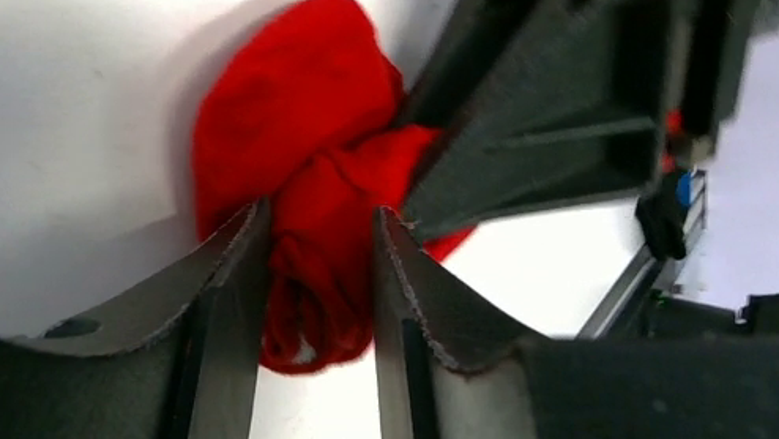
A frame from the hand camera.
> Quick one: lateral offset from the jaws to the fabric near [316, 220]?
Left: 0.1 cm
